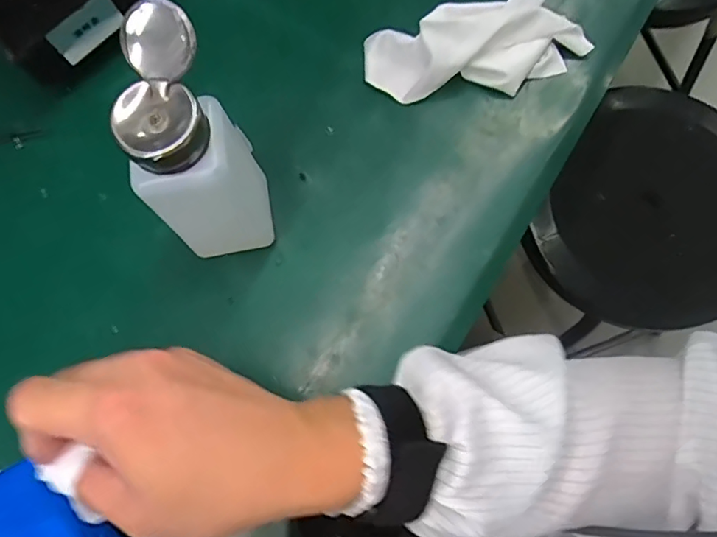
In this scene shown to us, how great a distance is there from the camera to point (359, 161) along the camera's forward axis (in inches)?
14.33

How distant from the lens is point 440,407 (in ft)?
0.776

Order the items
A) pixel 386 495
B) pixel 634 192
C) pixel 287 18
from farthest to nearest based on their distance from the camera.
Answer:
pixel 634 192 → pixel 287 18 → pixel 386 495

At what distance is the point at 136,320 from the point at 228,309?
0.061 metres

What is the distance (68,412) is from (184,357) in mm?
49

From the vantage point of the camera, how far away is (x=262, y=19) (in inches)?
15.59

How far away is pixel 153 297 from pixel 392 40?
242mm

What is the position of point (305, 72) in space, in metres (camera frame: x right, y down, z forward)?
(-0.038, -0.141, 0.381)

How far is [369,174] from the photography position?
0.361 meters

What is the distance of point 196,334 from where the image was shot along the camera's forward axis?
336 mm

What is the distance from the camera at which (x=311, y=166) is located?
0.363m

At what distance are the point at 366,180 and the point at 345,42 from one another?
107 mm

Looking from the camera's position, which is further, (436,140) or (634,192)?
(634,192)

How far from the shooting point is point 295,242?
35.0 centimetres

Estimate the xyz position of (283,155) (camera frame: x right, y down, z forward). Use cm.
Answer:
(-5.2, -7.8, 36.5)

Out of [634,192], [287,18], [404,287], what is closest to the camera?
[404,287]

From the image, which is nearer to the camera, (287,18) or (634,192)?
(287,18)

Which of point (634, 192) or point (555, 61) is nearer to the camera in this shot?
point (555, 61)

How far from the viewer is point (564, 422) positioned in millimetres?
236

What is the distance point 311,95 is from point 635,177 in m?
0.435

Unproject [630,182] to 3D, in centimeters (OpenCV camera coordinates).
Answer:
(32.2, -10.2, 62.2)

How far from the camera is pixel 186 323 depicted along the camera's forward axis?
33.8cm

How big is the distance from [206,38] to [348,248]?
0.635ft
